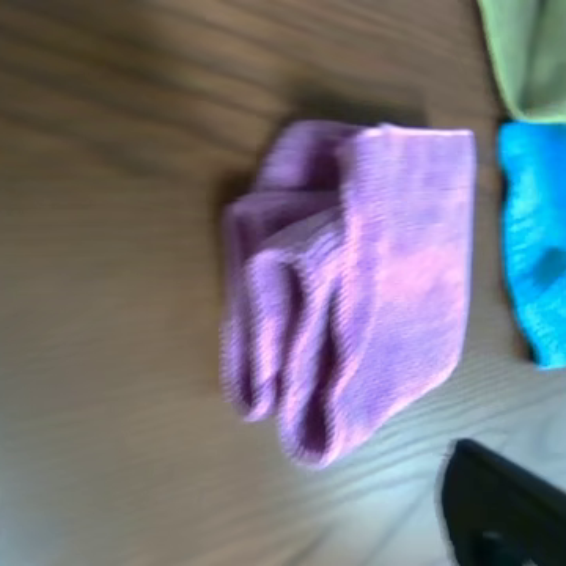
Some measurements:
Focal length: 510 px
Relative to the green cloth at (549, 41), is steering to the right a move away from or toward it? -> toward
On a centred gripper, which side is a bumper pad against the green cloth at (549, 41) least needed, left or right? -> left
